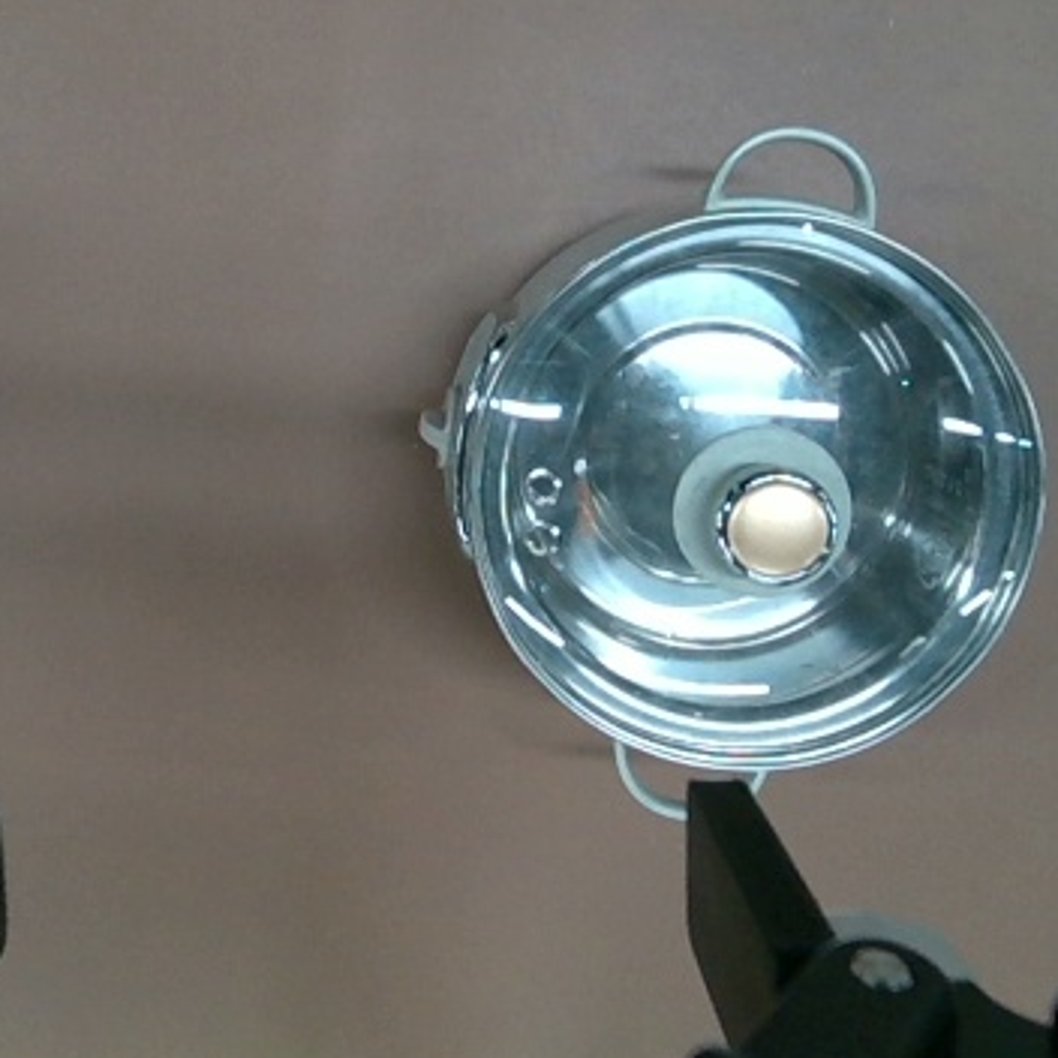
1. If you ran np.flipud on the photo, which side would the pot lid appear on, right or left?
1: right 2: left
1
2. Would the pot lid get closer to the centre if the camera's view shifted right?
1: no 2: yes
2
